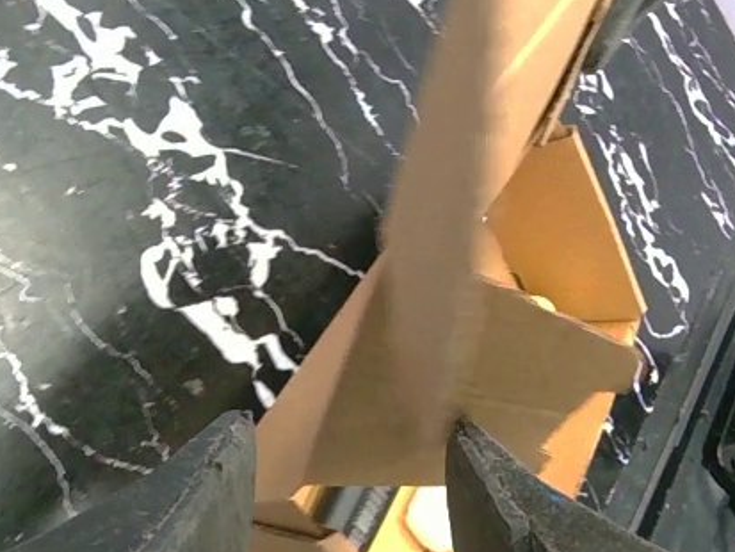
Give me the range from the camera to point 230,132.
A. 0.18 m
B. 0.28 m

B

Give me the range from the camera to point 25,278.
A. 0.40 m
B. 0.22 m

B

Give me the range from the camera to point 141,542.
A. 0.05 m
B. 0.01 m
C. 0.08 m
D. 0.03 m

C

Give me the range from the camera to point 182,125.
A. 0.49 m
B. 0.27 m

B

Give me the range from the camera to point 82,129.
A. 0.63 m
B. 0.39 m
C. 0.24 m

C

